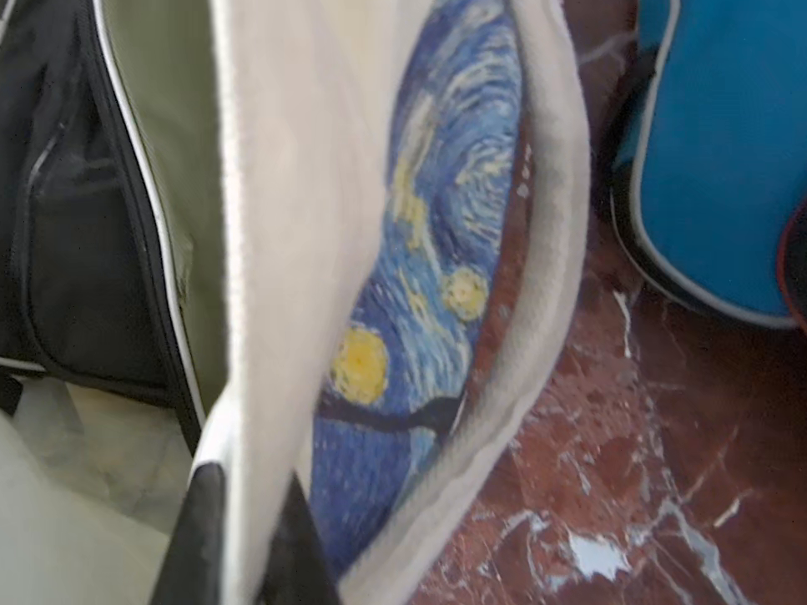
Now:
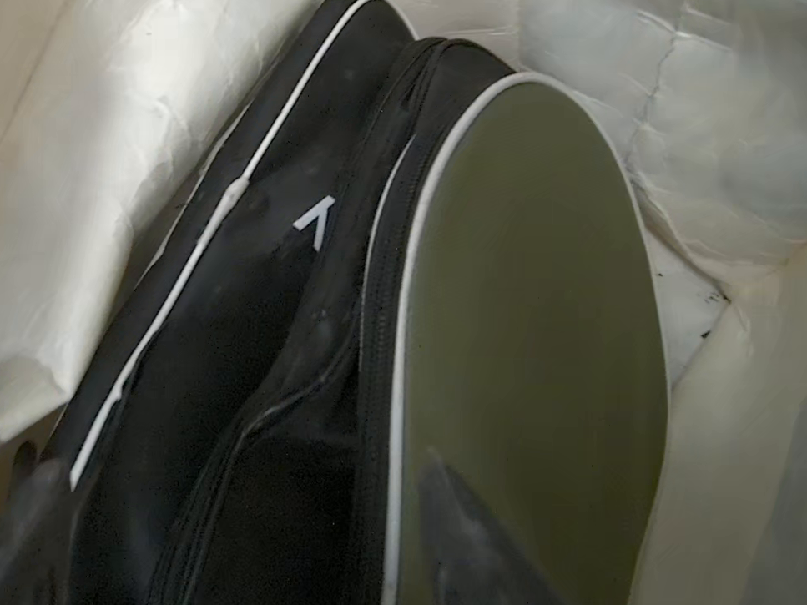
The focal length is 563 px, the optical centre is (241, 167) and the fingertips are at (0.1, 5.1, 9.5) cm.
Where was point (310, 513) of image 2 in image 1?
[101, 218]
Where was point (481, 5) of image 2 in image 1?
out of view
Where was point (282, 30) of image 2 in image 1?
out of view
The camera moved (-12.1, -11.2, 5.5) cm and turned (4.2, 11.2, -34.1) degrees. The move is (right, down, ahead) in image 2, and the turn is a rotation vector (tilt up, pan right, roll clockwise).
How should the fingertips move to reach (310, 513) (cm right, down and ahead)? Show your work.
In image 1: (101, 218)
Lens distortion: small
With the camera's turn undone = (101, 218) rotated by (-4.2, -11.2, 34.1) degrees = (-35, 135)
Shift in y = 135 − 513 = -378 px
Pixels from centre = 135 − 167 = -32 px
Depth = (focal length × move down − pixels from centre × move ahead) ÷ shift = (563 × (-11.2) − (-32) × 5.5) ÷ (-378) = (-6305.6 − (-176)) ÷ (-378) = -6129.6 ÷ (-378) = 16.2 cm
Right of the camera ≈ 2.0 cm
Down from the camera ≈ 9.3 cm
Offset = (right, down, depth) − fingertips = (2.0, 9.3, 16.2) − (0.1, 5.1, 9.5) = (1.9, 4.2, 6.7) cm
If I closed now, would that point be between the fingertips? no
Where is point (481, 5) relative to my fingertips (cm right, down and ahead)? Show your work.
In image 1: out of view, so can't triangulate
Estimated depth ≈ 24.8 cm
Right of the camera ≈ 10.6 cm
Down from the camera ≈ -6.6 cm
Offset = (right, down, depth) − fingertips = (10.6, -6.6, 24.8) − (0.1, 5.1, 9.5) = (10.5, -11.7, 15.3) cm
If I closed now, would that point be between the fingertips? no
